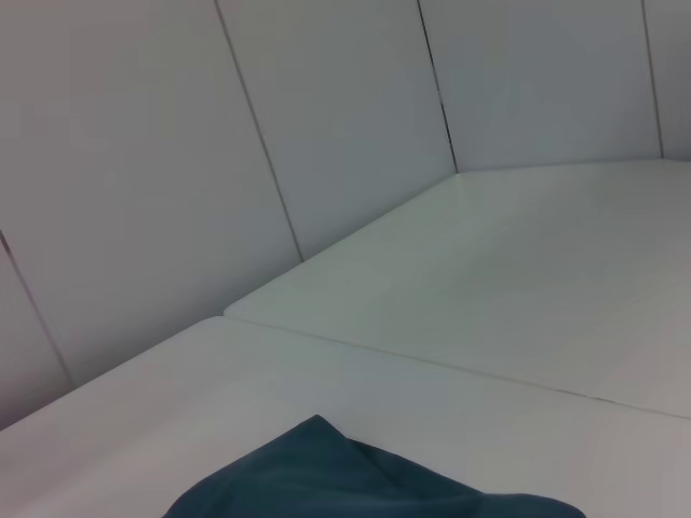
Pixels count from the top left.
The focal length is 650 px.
Distance of the grey wall panels at pixel (x=325, y=118) from the lens (cm)? No need to be exact.
=> It's roughly 112 cm from the lens.
How far does the camera sit from pixel (x=501, y=90) (cm)? No need to be exact.
=> Somewhere near 117 cm.
Please determine how far apart the grey wall panels at pixel (x=325, y=118) and pixel (x=283, y=187) are. Use cm. No need to be exact.
=> Somewhere around 14 cm.
what's the real distance pixel (x=423, y=146) to pixel (x=378, y=68)
Use cm. No need to be exact.
=> That's roughly 17 cm.
What distance is pixel (x=583, y=453) from the camera at (cm)? No need to be exact.
=> Close to 46 cm.
